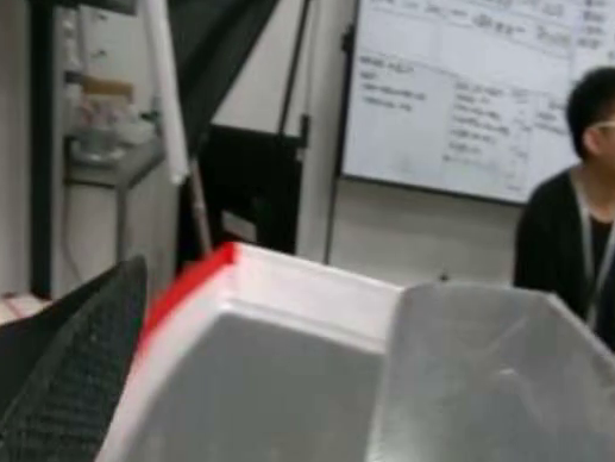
* **the point at (52, 372) range from camera:** 8 cm
* **the point at (320, 194) camera range:** 268 cm
* **direct distance the point at (430, 51)–the point at (483, 30):** 23 cm
* **distance between the point at (427, 87) and the point at (52, 372):** 237 cm
